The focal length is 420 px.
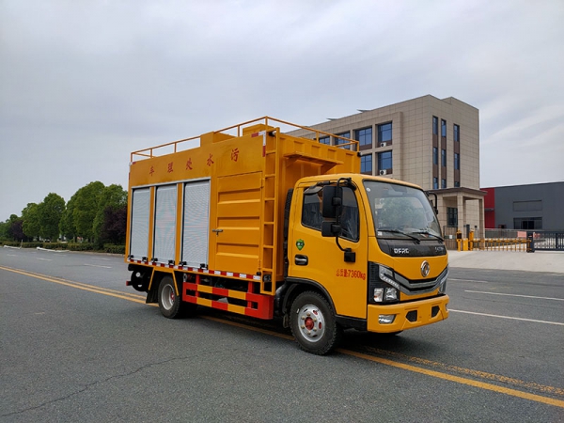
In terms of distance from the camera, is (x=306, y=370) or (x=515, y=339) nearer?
(x=306, y=370)

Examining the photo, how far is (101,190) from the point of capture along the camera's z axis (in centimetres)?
5669

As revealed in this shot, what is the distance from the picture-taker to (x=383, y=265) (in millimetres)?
4926

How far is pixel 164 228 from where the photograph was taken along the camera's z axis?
8188mm

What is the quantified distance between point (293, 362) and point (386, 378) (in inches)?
44.5

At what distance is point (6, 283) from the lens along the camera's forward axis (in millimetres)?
13414

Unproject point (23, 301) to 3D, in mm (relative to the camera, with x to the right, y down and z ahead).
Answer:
(-6043, 2102, 9891)

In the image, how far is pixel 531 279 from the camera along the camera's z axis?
1558 centimetres

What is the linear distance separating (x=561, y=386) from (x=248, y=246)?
411 centimetres

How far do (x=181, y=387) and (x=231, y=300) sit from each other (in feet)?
8.62

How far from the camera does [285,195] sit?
20.2 feet

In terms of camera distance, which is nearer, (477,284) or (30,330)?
(30,330)

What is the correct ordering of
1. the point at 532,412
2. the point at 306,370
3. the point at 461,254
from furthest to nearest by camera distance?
the point at 461,254, the point at 306,370, the point at 532,412

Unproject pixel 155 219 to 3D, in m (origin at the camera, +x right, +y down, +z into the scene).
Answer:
(-2.53, 0.16, 8.44)

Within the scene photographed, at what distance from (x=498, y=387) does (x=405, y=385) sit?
0.94 m

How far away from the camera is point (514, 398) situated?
404 centimetres

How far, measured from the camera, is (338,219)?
17.1 ft

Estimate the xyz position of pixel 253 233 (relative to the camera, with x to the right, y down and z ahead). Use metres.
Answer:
(-0.42, 0.33, 6.25)

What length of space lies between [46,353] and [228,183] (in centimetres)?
345

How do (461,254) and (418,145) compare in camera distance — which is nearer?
(461,254)

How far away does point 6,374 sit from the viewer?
477 cm

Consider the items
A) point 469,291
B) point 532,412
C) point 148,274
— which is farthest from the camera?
point 469,291

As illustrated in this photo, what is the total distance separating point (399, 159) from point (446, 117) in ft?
26.0
